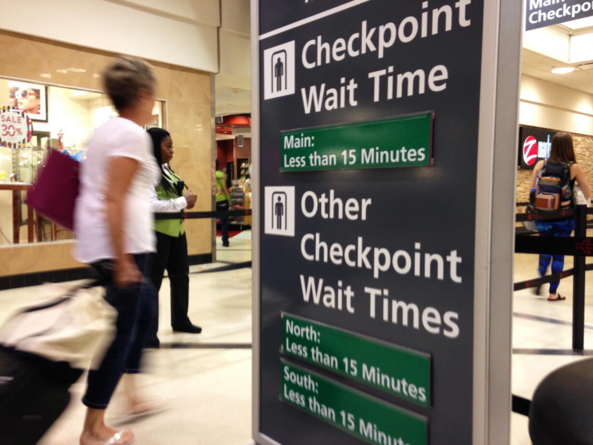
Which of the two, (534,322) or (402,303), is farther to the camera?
(534,322)

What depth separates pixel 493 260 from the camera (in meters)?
1.20

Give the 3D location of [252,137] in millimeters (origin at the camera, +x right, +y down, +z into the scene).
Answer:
(-170, -333, 1884)

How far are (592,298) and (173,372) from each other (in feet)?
14.7

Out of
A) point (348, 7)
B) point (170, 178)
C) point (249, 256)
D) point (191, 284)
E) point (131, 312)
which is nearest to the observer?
point (348, 7)

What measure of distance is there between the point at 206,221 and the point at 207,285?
2.32 meters

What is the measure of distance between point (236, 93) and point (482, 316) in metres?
10.2

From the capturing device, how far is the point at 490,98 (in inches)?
45.8

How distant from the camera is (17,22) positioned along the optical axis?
18.5 feet

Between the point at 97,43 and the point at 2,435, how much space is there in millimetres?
6013

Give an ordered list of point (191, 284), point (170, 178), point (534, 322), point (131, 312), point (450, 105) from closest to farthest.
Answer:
point (450, 105)
point (131, 312)
point (170, 178)
point (534, 322)
point (191, 284)

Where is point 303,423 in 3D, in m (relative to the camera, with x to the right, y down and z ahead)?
(0.02, 0.72, 1.73)

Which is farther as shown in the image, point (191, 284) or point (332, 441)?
point (191, 284)

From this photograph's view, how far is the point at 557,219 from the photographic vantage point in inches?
178

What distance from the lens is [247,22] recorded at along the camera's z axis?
8039 mm

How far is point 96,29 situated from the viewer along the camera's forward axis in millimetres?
6366

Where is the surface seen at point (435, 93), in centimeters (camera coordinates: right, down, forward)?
(37, -34, 128)

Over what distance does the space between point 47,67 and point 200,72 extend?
2413 mm

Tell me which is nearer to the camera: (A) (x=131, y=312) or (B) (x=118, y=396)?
(A) (x=131, y=312)

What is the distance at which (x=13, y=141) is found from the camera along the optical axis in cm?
594

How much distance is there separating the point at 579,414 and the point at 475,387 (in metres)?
0.34

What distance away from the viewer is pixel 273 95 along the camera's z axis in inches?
71.1

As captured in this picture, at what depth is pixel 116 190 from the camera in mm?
1749
